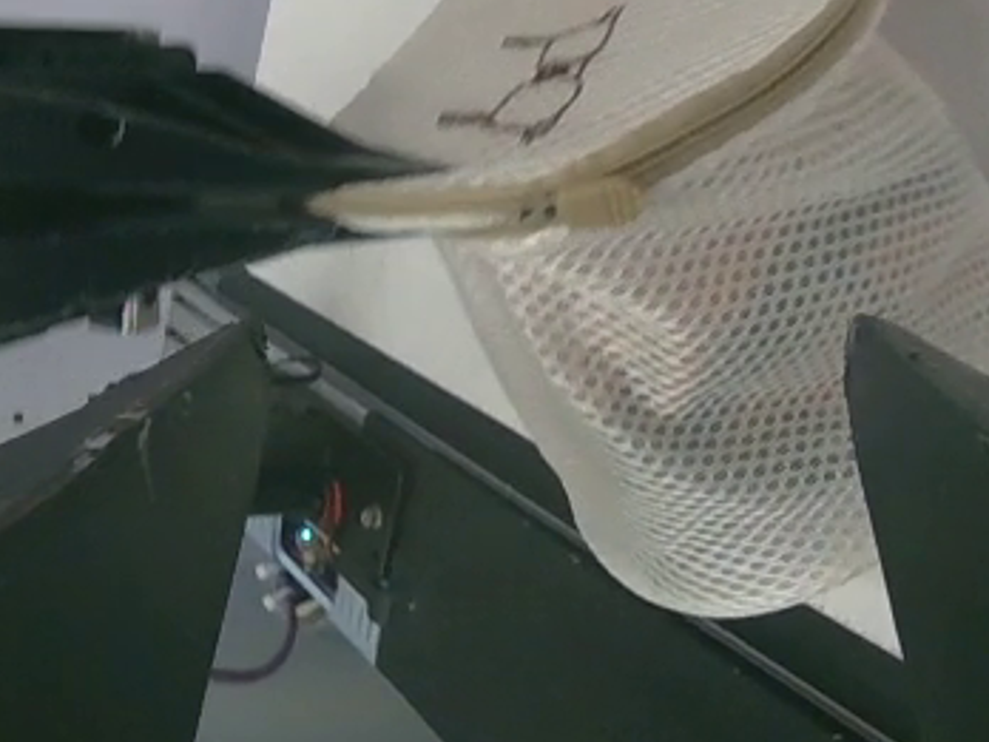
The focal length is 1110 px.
> Is the bag at <791, 342> left or right of the gripper, and by how much?
[1] right by 2.1 in [2] left by 2.1 in
1
> Need depth of the bag at <791, 342> from the camera.
[1] 7.0 in [2] 10.3 in
2
